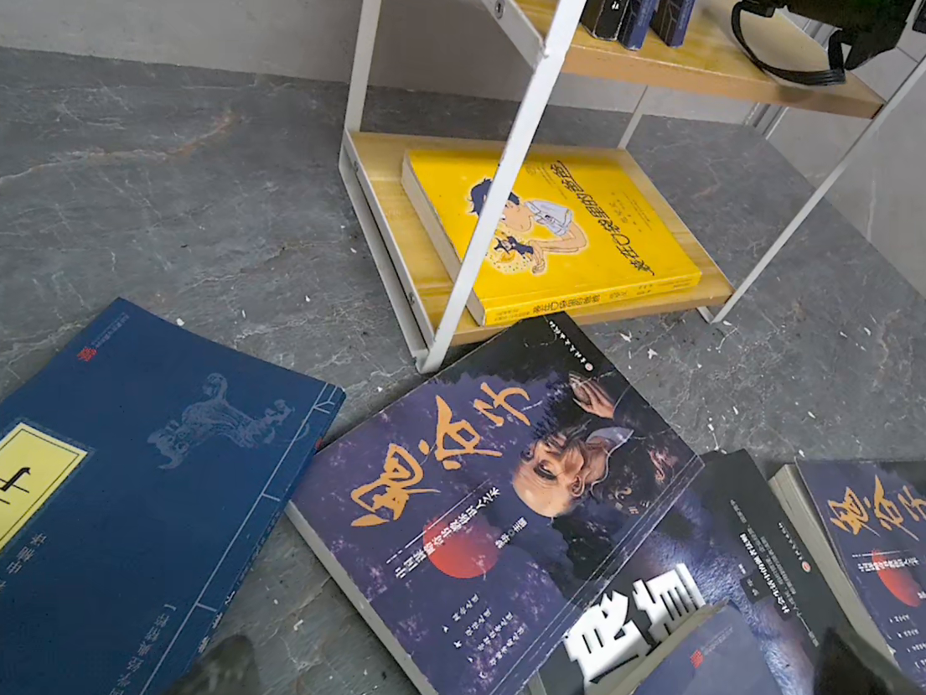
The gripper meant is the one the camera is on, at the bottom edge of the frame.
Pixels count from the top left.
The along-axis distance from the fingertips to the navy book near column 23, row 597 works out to 9.3cm.
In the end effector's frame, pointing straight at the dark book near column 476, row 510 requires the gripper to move down.
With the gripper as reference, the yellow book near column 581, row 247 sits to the right.
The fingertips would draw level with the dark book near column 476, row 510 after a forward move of 16.4cm.
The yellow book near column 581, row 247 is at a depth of 42.6cm.
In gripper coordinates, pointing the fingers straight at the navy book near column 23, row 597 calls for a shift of 20.0cm left and 8.9cm down.
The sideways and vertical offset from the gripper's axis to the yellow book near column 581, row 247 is 3.3cm right and 3.6cm down.
